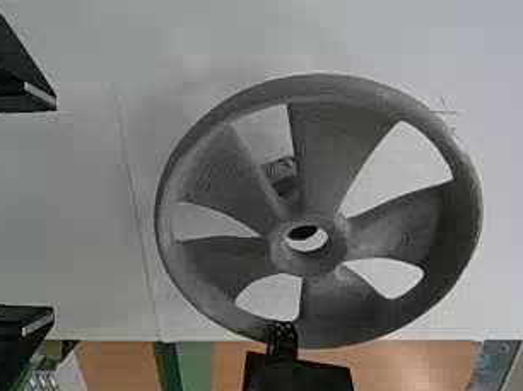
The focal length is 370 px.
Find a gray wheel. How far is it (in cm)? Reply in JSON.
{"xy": [419, 231], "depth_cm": 34.0}
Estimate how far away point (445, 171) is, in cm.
44.1
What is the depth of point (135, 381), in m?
1.297
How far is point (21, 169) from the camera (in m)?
0.472
